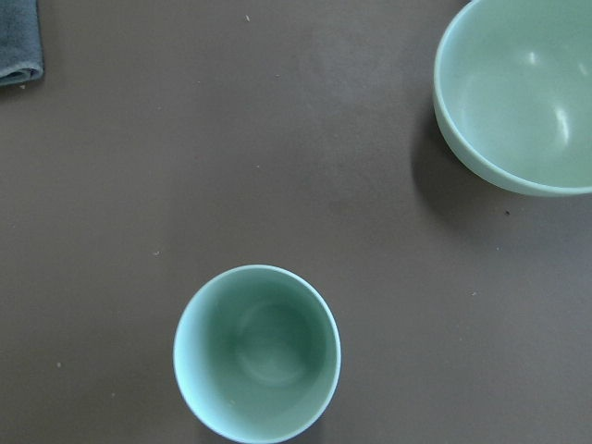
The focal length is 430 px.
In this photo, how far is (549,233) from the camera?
10.92 inches

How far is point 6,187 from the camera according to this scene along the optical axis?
308mm

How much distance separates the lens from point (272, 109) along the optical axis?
0.309 m

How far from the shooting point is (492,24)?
0.267m

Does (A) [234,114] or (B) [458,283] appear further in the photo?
(A) [234,114]

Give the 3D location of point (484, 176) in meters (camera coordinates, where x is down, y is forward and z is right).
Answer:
(-0.026, 0.252, 0.110)

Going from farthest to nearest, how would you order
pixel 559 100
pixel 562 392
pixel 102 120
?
pixel 102 120 → pixel 559 100 → pixel 562 392

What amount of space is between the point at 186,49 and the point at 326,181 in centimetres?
15.0

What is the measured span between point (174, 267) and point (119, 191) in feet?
0.227

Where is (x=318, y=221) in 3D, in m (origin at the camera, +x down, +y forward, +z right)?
(0.001, 0.289, 0.015)

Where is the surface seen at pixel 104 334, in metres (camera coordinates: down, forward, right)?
(0.075, 0.281, -0.126)

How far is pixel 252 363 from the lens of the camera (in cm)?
27.0

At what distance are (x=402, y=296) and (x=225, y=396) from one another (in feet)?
0.409

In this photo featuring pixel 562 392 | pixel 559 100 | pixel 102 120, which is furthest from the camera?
pixel 102 120

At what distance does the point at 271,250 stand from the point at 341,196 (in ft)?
0.197

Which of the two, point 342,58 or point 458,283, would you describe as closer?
point 458,283

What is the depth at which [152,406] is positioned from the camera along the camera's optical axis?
269mm

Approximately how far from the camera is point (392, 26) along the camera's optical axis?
0.318 m

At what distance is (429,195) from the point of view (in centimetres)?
28.8

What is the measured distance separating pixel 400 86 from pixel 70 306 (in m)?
0.274

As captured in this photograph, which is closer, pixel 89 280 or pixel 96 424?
pixel 96 424

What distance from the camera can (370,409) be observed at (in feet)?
0.856

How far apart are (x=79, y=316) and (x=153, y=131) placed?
0.451 feet
